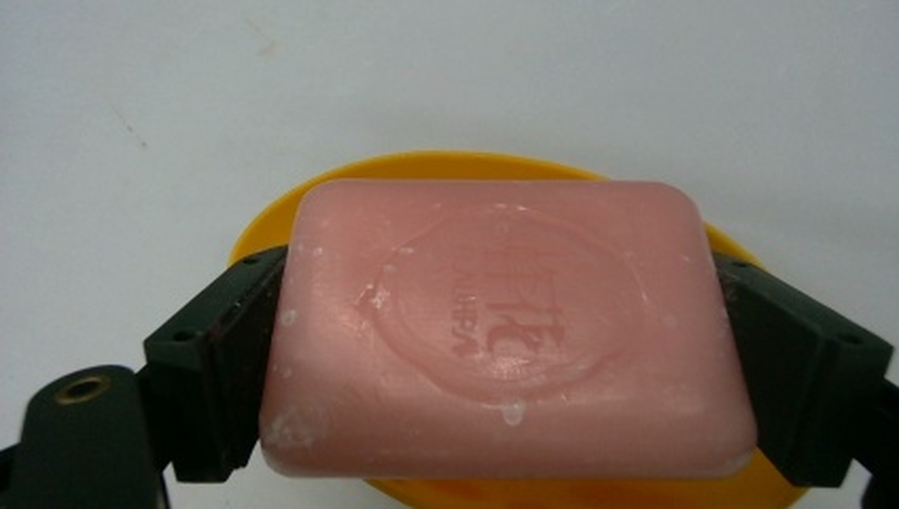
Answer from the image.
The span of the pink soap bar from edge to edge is 4.9 centimetres.
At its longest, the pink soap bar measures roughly 7.4 centimetres.
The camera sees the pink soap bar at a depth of 7.0 centimetres.
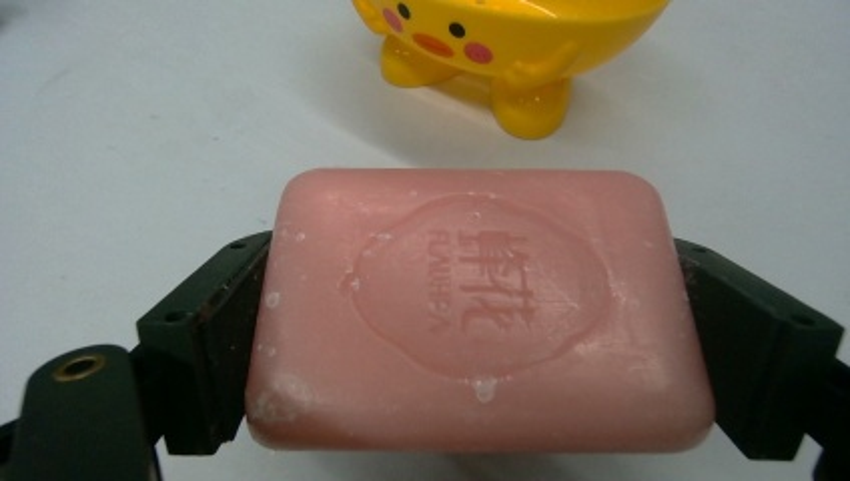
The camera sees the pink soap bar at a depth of 7.1 centimetres.
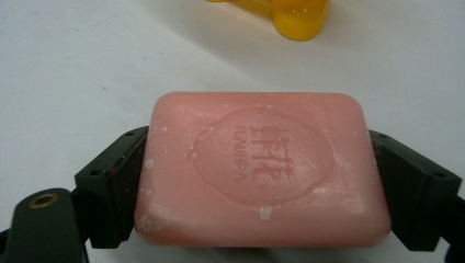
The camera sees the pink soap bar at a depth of 7.0 centimetres.
